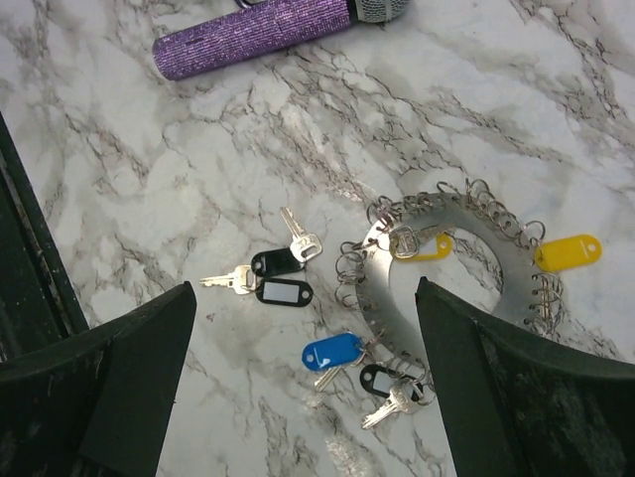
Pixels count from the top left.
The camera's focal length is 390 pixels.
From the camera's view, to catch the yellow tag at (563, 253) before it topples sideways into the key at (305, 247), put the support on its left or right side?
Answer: left
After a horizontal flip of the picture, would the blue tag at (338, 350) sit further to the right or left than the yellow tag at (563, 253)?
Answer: right
